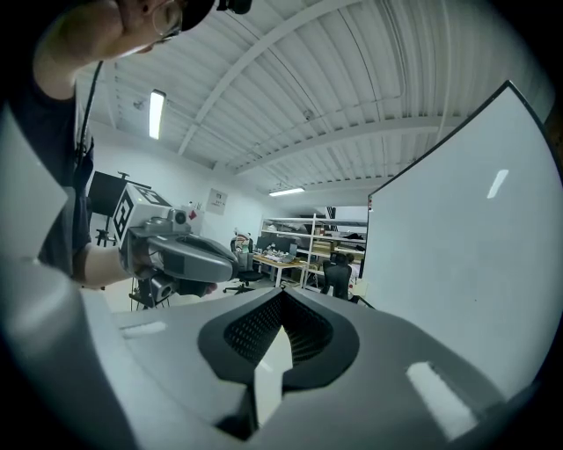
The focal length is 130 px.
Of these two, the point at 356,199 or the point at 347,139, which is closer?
the point at 347,139

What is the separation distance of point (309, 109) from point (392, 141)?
52.54 inches

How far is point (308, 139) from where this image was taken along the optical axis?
1.96 m

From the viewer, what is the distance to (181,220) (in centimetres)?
16.6

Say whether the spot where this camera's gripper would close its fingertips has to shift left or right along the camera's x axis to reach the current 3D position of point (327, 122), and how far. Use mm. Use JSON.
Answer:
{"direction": "right", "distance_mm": 629}

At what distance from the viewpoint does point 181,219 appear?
0.544 feet

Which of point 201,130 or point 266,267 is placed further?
point 266,267

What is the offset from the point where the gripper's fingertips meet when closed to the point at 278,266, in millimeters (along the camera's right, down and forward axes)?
(-85, 761, 2250)

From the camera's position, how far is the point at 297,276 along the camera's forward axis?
10.707 ft

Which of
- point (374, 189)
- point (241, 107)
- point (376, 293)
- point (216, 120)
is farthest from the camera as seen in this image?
point (374, 189)

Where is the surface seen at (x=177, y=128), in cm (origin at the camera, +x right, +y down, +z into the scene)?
(-197.4, -174.6, 175.3)

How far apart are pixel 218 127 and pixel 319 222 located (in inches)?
121.03

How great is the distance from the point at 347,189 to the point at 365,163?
1.23 m

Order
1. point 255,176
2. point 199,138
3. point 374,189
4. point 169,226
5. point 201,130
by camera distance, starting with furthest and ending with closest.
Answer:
point 255,176
point 374,189
point 199,138
point 201,130
point 169,226

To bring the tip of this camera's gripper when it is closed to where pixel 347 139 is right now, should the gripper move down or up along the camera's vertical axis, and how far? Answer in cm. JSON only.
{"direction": "up", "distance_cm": 121.7}

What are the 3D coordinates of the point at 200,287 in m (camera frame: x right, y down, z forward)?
(-0.113, 0.089, 0.152)

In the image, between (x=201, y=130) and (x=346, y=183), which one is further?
(x=346, y=183)

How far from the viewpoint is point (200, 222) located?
246.9 cm

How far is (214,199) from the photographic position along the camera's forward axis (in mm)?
2993

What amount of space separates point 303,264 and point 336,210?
355.3 centimetres

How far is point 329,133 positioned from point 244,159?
77.17 inches

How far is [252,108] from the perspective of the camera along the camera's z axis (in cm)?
148.9

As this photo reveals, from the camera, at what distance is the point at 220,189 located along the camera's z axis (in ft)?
10.21

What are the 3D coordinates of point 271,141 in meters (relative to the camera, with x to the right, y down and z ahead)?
(-0.216, -1.462, 2.150)

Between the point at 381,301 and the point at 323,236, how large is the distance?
234.8cm

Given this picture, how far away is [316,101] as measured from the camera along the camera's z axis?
1261 millimetres

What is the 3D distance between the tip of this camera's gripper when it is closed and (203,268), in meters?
0.07
